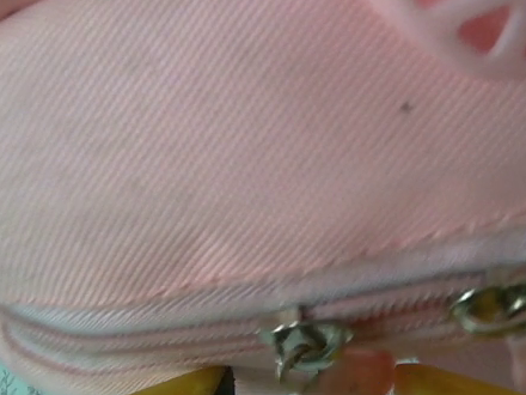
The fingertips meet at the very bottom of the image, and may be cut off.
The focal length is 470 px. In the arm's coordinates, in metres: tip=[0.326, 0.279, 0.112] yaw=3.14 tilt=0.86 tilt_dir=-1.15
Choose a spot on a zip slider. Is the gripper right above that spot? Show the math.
Zip slider: at (304, 344)
Spot straight below the gripper: (313, 387)
Offset right in the image ≈ 0.009 m
Offset up in the image ≈ 0.007 m
Image right, in the arm's axes = (cos(yaw), sin(yaw)) = (cos(3.14), sin(3.14)) = (-1.000, 0.002)
Image up, in the arm's axes = (-sin(yaw), cos(yaw)) = (-0.002, -1.000)
Move = offset right · image right + offset up · image up = 0.009 · (-1.000, 0.002) + 0.007 · (-0.002, -1.000) = (-0.009, -0.007) m
Target = tip + move = (0.326, 0.279) + (-0.009, -0.007) = (0.317, 0.272) m
Distance to move = √((-0.009)² + (-0.007)²) = 0.011 m
Lined up (within 0.02 m)? 0.011 < 0.02, so yes
